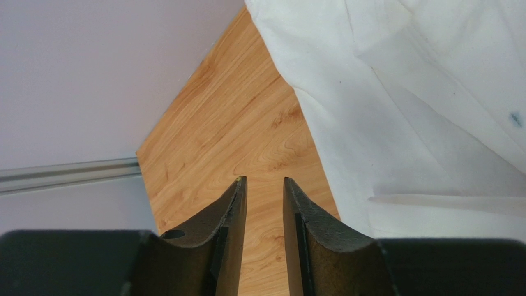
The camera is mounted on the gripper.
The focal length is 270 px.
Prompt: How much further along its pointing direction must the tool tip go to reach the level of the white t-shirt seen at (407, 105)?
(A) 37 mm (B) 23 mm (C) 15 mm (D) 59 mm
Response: D

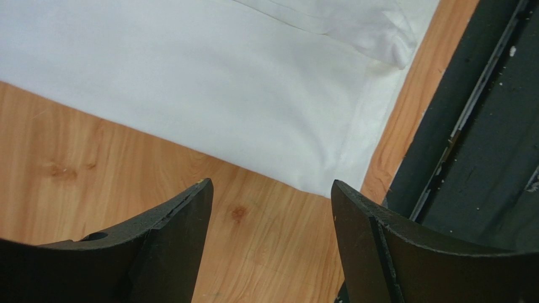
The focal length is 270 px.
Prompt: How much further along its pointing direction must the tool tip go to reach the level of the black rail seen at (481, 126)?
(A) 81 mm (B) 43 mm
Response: A

